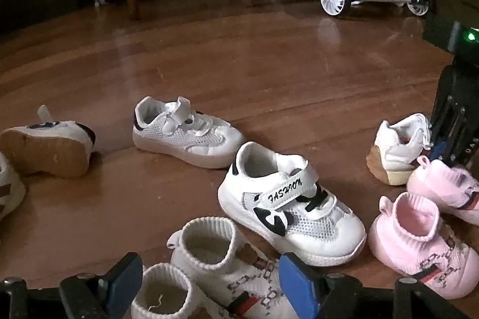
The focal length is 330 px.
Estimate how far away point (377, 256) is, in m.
0.296
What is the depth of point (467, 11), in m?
0.797
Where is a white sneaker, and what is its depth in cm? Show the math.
Location: (272, 193)
Edge pixels: (269, 242), (317, 176)
Size in pixels = √((317 - 269)² + (242 - 176)²) = 82 px
Physical size ≈ 7.8 cm
Distance from the camera = focal length · physical size / size in pixels = 330 · 7.8 / 82 = 31.4 cm
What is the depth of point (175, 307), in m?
0.239
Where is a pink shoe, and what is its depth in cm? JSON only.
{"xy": [410, 239], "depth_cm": 25.8}
